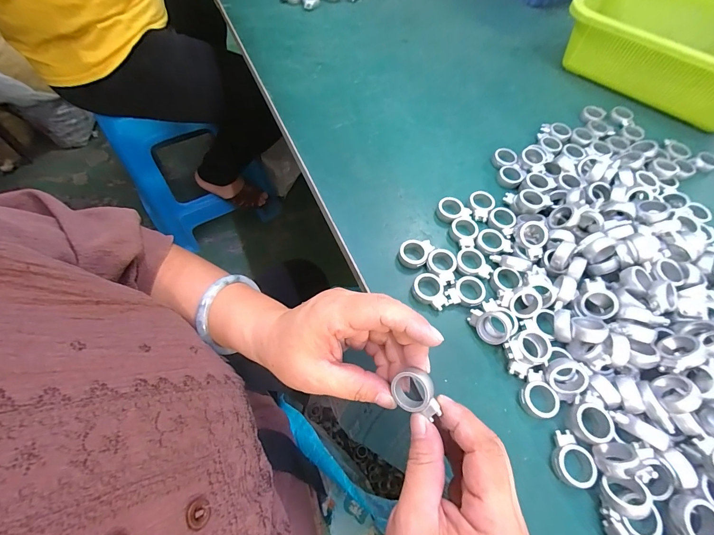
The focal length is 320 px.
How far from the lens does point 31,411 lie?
137 mm

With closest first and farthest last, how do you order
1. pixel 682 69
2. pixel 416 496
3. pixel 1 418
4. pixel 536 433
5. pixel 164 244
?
pixel 1 418, pixel 416 496, pixel 536 433, pixel 164 244, pixel 682 69

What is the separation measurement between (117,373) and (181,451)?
0.054 meters

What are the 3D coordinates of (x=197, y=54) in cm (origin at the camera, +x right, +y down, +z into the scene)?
(-32.8, -43.9, 66.1)

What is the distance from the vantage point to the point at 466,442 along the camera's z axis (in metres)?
0.173

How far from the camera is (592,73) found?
446mm

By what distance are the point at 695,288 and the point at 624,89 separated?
1.073 feet

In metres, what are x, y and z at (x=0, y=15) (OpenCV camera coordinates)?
(-0.573, -0.405, 0.515)

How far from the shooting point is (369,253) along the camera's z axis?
0.304 m

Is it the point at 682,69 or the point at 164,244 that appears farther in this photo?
the point at 682,69

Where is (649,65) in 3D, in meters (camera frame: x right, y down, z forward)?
(0.363, -0.251, 0.398)

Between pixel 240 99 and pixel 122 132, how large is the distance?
29.7cm

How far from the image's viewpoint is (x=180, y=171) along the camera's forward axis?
1.224 meters

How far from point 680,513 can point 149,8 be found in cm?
97.9

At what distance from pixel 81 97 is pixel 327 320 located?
80.9 cm

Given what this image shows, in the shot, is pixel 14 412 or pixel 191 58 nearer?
pixel 14 412

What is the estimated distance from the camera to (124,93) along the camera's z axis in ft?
2.158

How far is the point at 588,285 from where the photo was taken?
0.266 metres

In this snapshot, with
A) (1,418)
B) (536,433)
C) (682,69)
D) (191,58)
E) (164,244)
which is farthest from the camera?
(191,58)

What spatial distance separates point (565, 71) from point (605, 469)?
51.4cm

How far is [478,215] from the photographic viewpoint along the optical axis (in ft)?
1.047

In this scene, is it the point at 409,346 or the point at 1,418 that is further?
the point at 409,346

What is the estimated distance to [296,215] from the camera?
1.178 m
